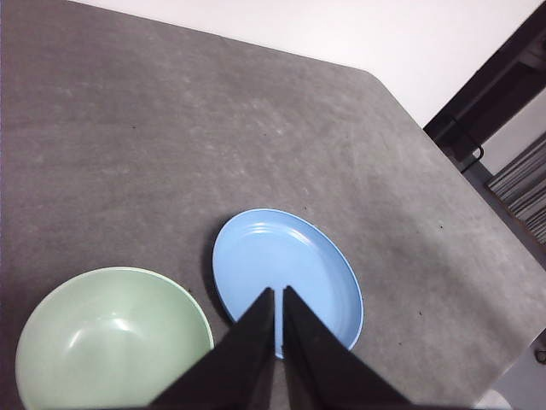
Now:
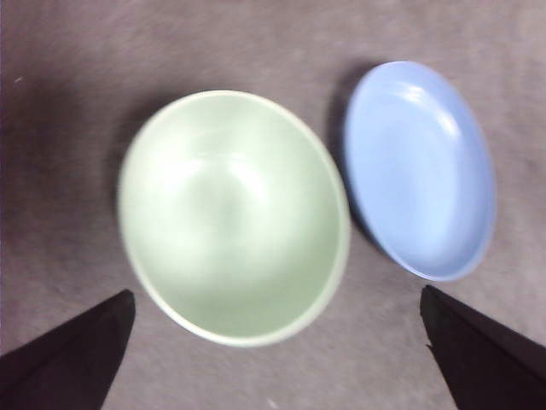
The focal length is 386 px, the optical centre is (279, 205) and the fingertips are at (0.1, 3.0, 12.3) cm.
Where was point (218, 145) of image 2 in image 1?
[95, 312]
